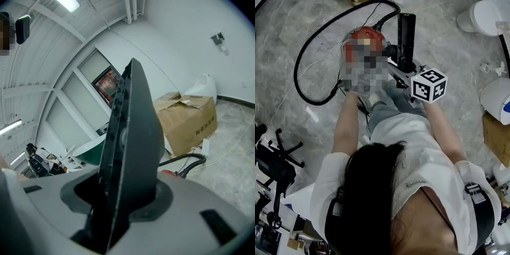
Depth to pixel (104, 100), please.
Around 6.4 feet.
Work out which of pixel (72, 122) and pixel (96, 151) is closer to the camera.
Going with pixel (96, 151).
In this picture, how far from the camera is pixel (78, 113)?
About 6.5 feet from the camera.
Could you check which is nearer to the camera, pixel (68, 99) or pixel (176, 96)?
Pixel (176, 96).
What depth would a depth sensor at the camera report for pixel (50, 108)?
6.3 feet, roughly.
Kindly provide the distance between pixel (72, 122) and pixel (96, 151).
I'd say 4.7 feet.
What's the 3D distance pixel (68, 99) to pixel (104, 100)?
Looks like 4.0 feet.
